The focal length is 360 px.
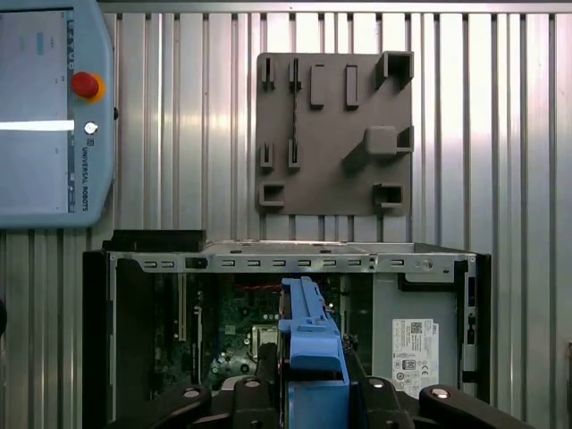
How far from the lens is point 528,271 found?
47.7cm

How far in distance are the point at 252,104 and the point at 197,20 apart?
0.458ft

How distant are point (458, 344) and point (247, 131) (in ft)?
1.146

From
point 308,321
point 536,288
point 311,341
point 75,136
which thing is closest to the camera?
point 311,341

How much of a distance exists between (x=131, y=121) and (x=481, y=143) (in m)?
0.476

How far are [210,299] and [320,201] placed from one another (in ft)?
0.618

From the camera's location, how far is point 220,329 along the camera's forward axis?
46.4cm

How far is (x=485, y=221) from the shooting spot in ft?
1.571

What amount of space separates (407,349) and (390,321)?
31 mm

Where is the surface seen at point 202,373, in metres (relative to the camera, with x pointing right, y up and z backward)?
(-0.093, -0.174, -0.399)

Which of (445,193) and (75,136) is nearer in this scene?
(75,136)

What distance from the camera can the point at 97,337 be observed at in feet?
1.017

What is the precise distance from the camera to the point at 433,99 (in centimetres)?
48.0

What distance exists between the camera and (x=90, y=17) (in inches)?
17.21

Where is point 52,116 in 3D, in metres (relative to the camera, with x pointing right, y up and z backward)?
(-0.294, 0.130, -0.443)

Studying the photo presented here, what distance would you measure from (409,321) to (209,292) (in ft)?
0.757

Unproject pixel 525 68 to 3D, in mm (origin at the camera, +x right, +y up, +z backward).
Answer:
(331, 207, -481)

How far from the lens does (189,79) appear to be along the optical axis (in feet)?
1.570

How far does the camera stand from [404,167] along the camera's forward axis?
0.475 metres

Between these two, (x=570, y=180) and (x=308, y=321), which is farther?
(x=570, y=180)

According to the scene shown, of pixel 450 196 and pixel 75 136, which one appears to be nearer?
pixel 75 136

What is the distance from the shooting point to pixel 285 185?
0.472m

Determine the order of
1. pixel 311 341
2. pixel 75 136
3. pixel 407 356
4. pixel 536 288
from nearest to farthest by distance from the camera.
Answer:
pixel 311 341 < pixel 407 356 < pixel 75 136 < pixel 536 288
